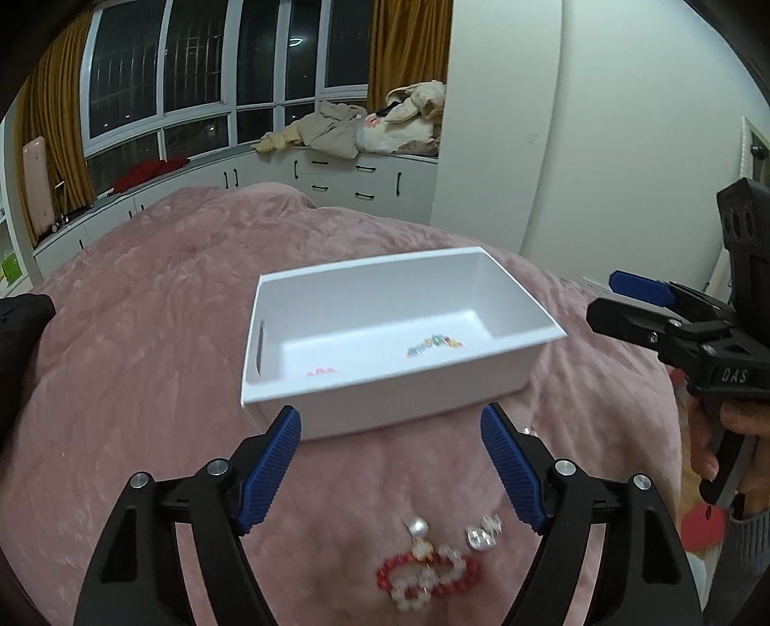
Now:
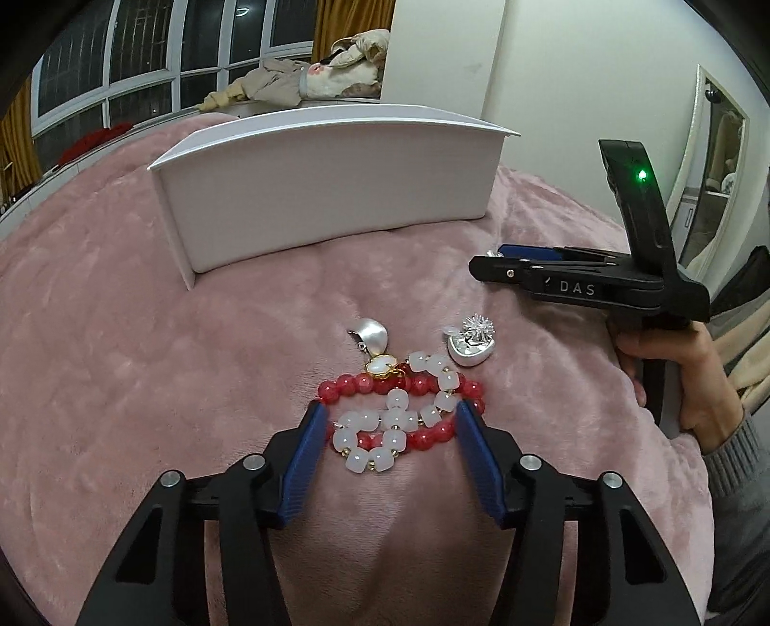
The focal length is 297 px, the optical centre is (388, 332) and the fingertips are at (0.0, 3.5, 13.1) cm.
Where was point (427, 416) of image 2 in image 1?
[444, 582]
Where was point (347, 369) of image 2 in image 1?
[399, 549]
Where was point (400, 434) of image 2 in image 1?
[428, 591]
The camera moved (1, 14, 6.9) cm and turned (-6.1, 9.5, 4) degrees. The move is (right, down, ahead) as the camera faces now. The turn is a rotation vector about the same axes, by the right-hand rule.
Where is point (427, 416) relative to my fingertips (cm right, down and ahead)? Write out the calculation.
Same point in image 1: (444, 582)
Lens distortion: too large to triangulate
Depth: about 12.5 cm
Right of the camera: about 1.7 cm
Down from the camera: about 3.7 cm
From the fingertips = (right, down, depth) - fingertips = (1.7, 3.7, 12.5) - (0.0, 3.5, 13.1) = (1.7, 0.2, -0.6) cm
Is that point where the fingertips would close? yes
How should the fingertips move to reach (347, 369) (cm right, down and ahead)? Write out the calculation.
Same point in image 1: (399, 549)
Lens distortion: too large to triangulate
Depth: about 14.2 cm
Right of the camera = (x - centre x) * depth / focal length = (347 - 388) * 14.2 / 297 = -2.0 cm
Down from the camera = (y - centre y) * depth / focal length = (369 - 332) * 14.2 / 297 = 1.8 cm
From the fingertips = (right, down, depth) - fingertips = (-2.0, 1.8, 14.2) - (0.0, 3.5, 13.1) = (-2.0, -1.7, 1.1) cm
Is that point where the fingertips would close? no
